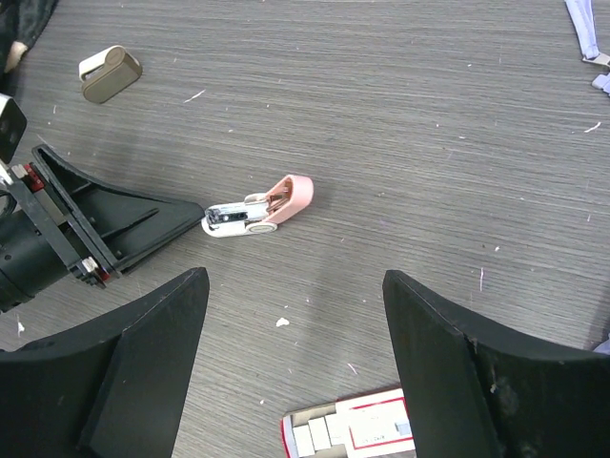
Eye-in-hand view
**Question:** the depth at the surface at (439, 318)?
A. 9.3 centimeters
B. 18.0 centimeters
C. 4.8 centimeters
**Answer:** A. 9.3 centimeters

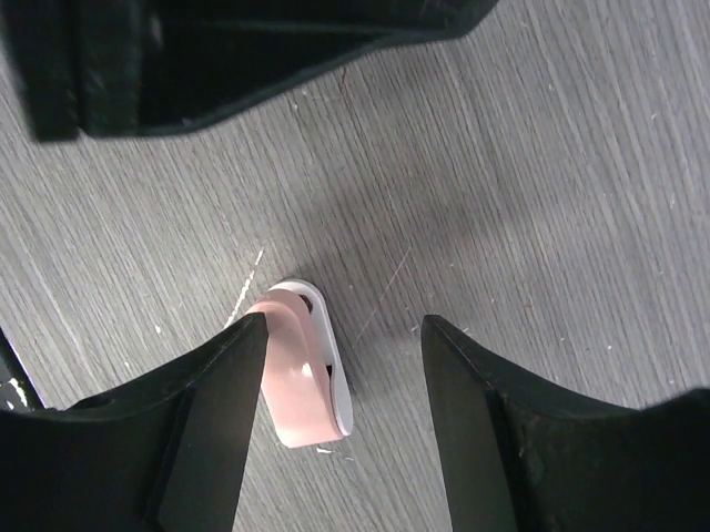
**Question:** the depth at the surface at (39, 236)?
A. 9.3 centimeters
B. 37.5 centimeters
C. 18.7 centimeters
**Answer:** C. 18.7 centimeters

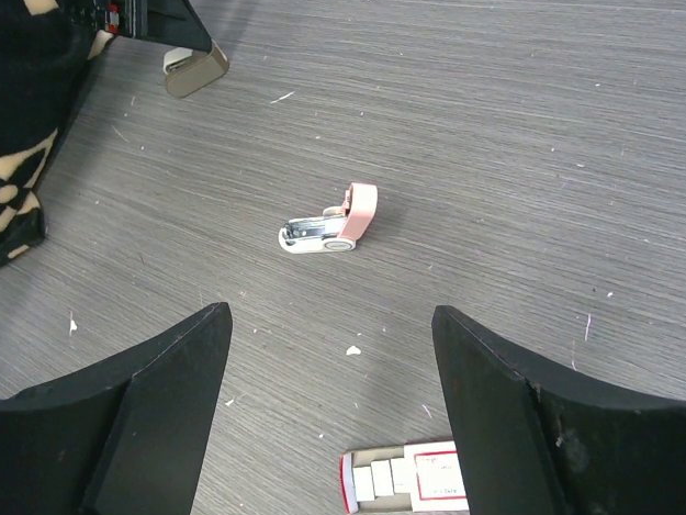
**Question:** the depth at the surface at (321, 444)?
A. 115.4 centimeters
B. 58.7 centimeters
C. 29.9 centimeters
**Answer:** C. 29.9 centimeters

